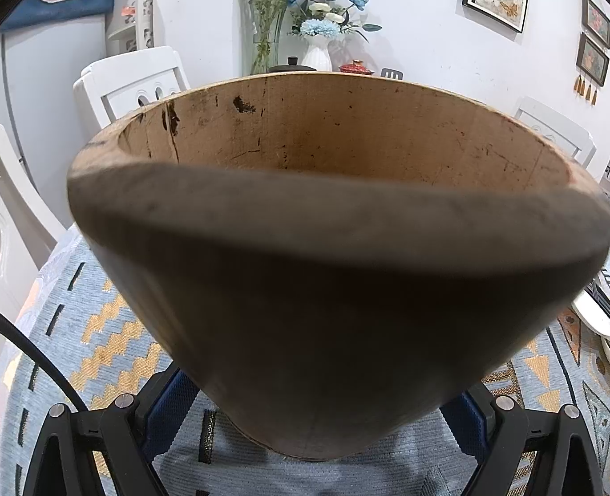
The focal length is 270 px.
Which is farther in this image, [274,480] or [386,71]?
[386,71]

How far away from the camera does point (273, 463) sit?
0.297ft

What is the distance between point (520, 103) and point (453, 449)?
1043 mm

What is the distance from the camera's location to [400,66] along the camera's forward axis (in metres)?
0.74

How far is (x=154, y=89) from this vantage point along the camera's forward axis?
42.6 centimetres

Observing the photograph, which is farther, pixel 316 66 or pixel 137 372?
pixel 316 66

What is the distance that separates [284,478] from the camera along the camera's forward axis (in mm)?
85

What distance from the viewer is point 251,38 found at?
627mm

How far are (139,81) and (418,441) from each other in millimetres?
605

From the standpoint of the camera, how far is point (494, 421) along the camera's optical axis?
0.182ft

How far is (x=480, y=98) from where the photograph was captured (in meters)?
0.78

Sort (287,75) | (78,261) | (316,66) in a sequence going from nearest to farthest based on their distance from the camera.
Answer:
(287,75), (78,261), (316,66)

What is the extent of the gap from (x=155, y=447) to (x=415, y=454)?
10.9 cm

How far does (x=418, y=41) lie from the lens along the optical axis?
673mm

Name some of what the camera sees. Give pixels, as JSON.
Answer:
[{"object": "bamboo utensil holder", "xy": [337, 247]}]

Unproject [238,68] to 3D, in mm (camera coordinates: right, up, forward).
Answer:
(-195, 528, 662)

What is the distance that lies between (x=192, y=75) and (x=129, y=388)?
2.618 feet

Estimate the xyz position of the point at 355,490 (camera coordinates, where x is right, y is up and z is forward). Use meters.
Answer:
(0.021, -0.103, 0.081)
